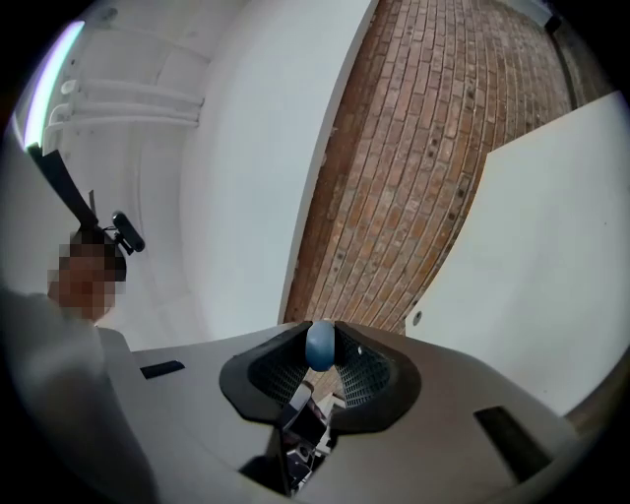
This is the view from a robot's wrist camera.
The spot at (346, 347) is at a depth of 7.7 cm.
The direct distance between the spot at (350, 267) and the spot at (358, 170) works out to 47.7 cm.
The z-distance from the camera to the spot at (409, 251) is 62.0 cm.
